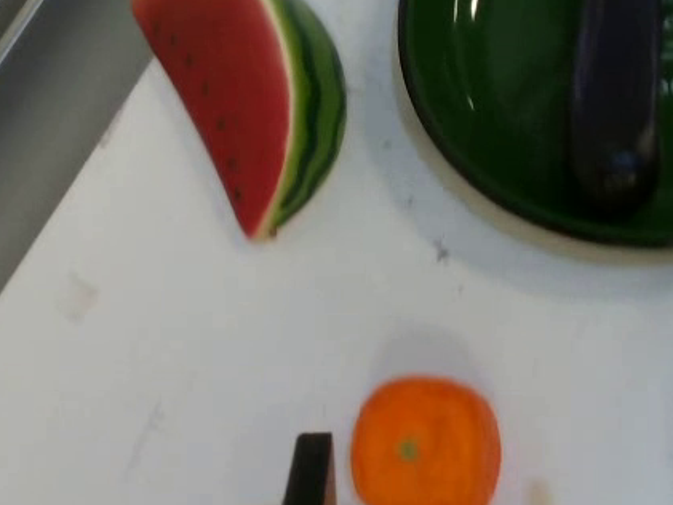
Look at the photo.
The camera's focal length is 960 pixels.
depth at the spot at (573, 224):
39.9 centimetres
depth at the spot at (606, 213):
40.6 centimetres
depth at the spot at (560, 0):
46.3 centimetres
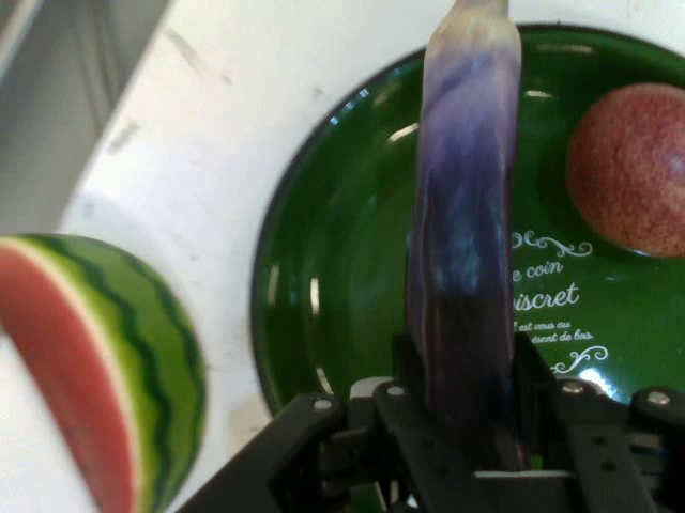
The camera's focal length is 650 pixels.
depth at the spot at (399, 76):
27.7 centimetres
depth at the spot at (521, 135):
29.2 centimetres
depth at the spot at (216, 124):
32.4 centimetres
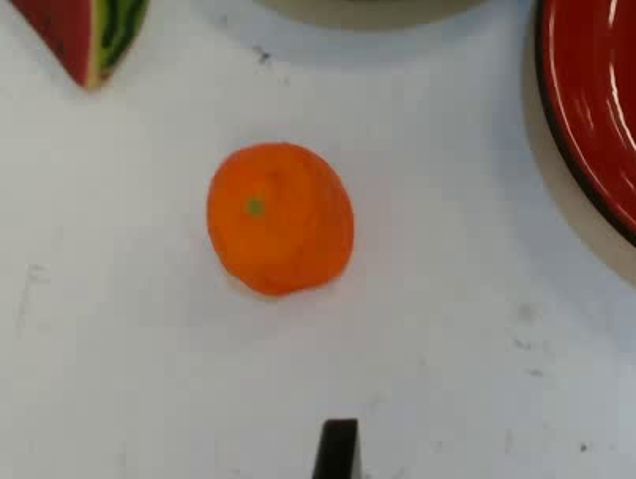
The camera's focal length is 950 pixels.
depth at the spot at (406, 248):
43.1 centimetres
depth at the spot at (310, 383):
42.8 centimetres
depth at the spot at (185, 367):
44.7 centimetres
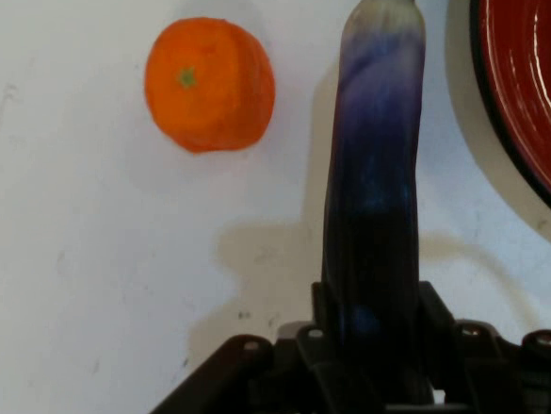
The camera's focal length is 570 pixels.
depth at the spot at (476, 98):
28.3 centimetres
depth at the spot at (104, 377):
31.9 centimetres
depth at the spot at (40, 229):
33.3 centimetres
